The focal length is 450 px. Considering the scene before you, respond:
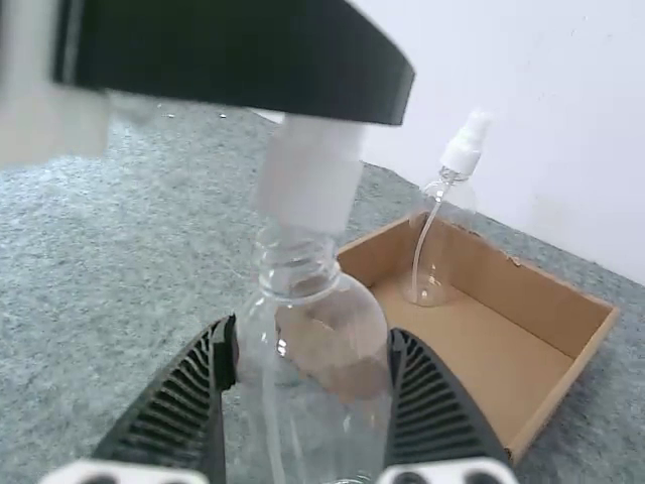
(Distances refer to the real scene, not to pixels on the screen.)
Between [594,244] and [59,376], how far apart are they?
0.465 m

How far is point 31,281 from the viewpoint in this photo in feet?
0.972

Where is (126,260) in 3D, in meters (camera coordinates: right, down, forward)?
(-0.144, 0.013, 0.321)

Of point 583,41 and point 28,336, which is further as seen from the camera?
point 583,41

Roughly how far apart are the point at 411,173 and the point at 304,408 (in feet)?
1.592

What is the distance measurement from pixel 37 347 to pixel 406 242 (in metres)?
0.252

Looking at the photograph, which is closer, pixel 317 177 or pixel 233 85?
pixel 233 85

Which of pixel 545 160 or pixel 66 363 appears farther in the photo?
pixel 545 160

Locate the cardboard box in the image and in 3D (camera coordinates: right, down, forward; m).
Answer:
[494, 333], at (0.110, 0.061, 0.309)

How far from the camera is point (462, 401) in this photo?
0.295 ft

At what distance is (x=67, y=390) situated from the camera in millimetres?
241

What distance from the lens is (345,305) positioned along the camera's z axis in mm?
112

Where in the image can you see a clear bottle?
(311, 374)

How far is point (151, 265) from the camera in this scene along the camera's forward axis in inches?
12.60

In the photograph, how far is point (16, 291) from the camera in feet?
0.945

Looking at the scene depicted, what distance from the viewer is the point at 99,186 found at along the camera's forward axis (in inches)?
15.20

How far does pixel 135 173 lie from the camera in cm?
40.7

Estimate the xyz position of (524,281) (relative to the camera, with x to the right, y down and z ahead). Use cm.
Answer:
(13.6, 2.8, 32.1)

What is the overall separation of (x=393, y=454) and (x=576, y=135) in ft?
1.438
